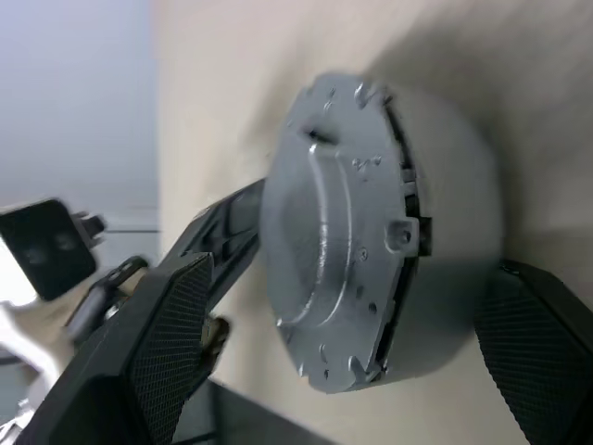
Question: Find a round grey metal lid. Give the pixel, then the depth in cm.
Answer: (334, 233), 8.8cm

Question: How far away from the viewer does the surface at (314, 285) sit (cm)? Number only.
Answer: 9.3

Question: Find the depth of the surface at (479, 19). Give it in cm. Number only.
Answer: 9.8

